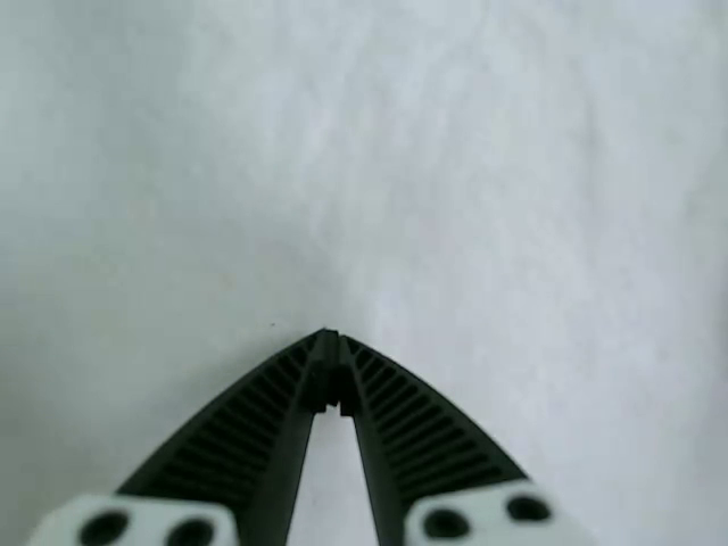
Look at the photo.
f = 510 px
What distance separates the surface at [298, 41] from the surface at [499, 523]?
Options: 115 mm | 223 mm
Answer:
115 mm
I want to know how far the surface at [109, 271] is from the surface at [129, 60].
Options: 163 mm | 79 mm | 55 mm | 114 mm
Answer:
55 mm
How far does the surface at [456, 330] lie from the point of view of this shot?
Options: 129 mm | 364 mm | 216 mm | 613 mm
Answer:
129 mm
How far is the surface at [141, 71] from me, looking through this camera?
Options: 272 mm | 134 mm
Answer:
134 mm
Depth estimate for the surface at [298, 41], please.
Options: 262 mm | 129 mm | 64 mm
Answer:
129 mm
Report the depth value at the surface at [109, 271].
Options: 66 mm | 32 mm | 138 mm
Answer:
138 mm
